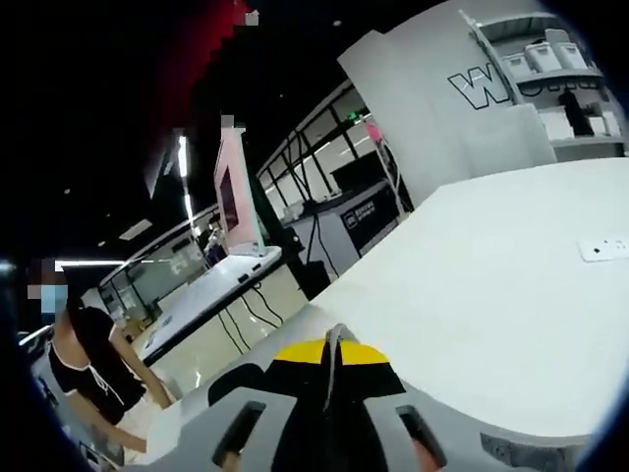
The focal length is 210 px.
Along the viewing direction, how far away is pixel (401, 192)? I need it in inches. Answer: Roughly 93.4 inches
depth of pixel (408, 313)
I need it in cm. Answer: Roughly 23.5 centimetres
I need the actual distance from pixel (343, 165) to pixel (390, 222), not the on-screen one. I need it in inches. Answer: Roughly 61.2 inches
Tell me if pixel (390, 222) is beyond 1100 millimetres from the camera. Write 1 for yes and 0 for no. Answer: 1
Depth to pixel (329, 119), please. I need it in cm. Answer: Roughly 335.9 centimetres
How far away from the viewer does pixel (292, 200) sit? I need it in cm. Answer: Roughly 532.1 centimetres
